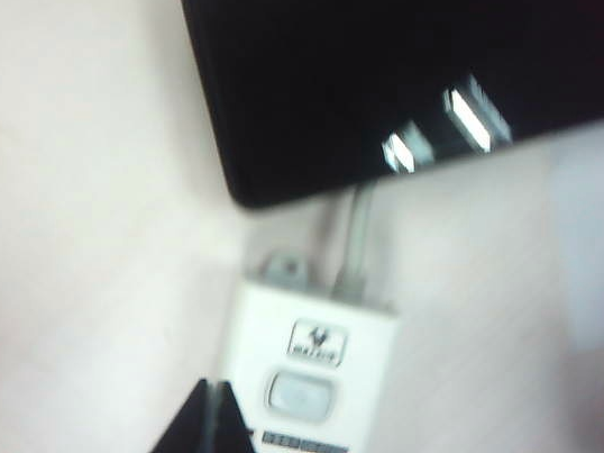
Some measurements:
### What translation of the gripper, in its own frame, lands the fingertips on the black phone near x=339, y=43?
3.3 centimeters to the right; 3.9 centimeters up; 10.5 centimeters forward

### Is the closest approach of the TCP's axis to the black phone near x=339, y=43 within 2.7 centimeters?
nope

